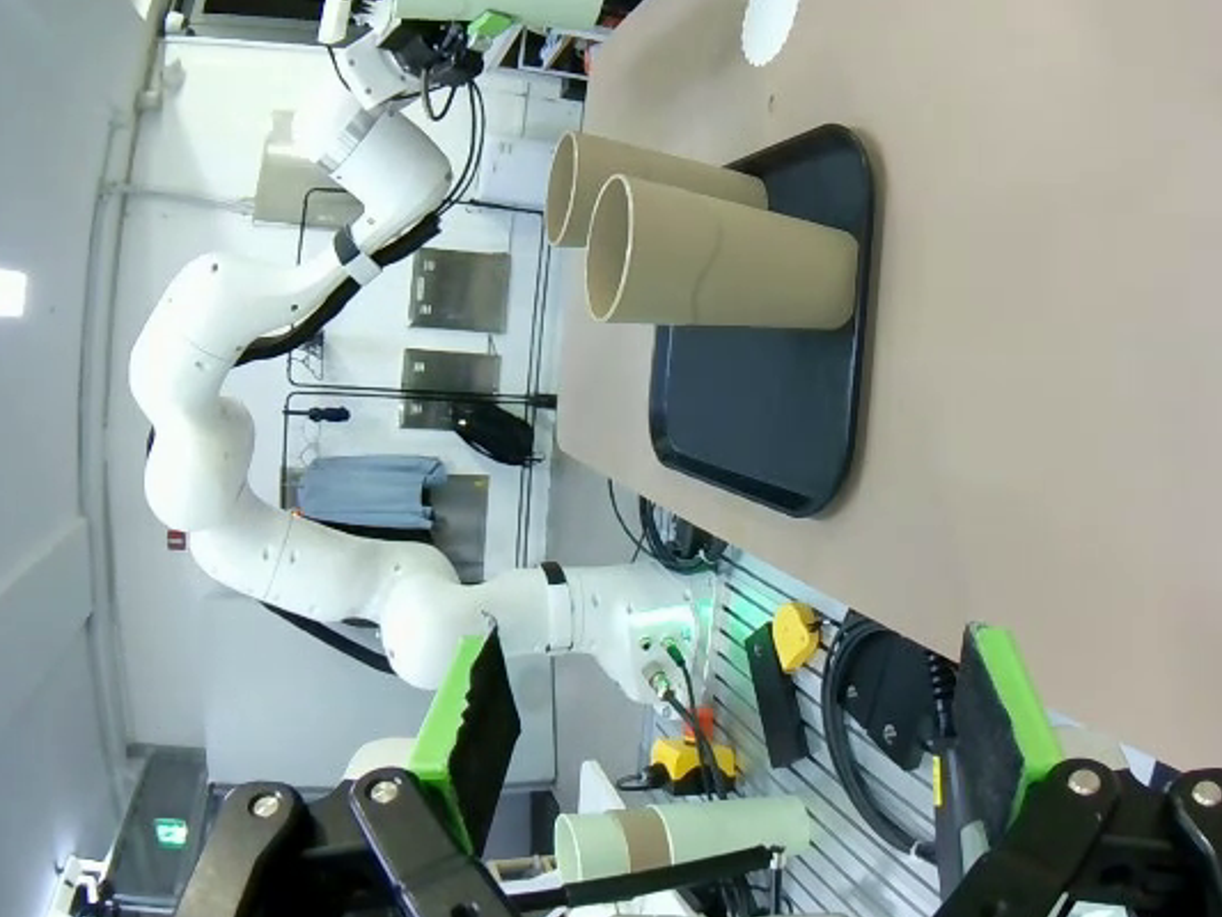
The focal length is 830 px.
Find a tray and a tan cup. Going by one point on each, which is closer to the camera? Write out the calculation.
Tray: at (750, 406), depth ≈ 63.8 cm
Tan cup: at (675, 257), depth ≈ 44.4 cm
Depths: 44.4 < 63.8
Closer: tan cup
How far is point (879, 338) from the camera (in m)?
0.495
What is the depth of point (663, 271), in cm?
44.4
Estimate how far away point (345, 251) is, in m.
0.802
